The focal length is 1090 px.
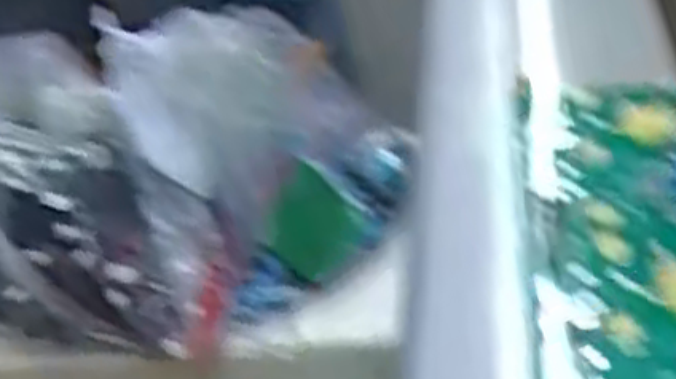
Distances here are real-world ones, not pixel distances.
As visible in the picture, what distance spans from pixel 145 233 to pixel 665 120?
38.9 centimetres

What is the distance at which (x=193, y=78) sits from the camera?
0.845 m

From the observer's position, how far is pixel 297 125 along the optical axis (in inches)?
34.81

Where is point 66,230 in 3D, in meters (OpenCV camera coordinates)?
(-0.189, 0.028, 0.767)

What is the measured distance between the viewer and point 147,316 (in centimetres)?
74.5

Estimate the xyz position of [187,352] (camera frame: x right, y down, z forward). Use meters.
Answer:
(-0.103, 0.112, 0.747)

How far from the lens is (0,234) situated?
0.774m

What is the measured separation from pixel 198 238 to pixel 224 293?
0.059 m

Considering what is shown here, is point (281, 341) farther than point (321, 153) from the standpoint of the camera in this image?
No

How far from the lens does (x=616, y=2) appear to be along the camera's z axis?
1524mm

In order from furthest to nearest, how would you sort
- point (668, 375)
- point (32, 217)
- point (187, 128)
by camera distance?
1. point (187, 128)
2. point (32, 217)
3. point (668, 375)

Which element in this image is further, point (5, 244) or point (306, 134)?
point (306, 134)

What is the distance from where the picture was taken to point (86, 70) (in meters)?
0.800

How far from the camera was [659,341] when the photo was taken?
0.411 metres

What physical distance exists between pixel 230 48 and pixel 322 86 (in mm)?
120

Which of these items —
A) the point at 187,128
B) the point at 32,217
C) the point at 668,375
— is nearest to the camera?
the point at 668,375

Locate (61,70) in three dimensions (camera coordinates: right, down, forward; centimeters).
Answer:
(-19.9, -8.6, 79.7)

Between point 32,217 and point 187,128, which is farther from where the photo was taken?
point 187,128

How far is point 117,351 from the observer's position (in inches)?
31.22

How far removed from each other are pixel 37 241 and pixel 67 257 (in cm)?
2.4

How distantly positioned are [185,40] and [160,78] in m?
0.036

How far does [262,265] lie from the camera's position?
793 mm

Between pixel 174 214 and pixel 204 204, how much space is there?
0.078 ft
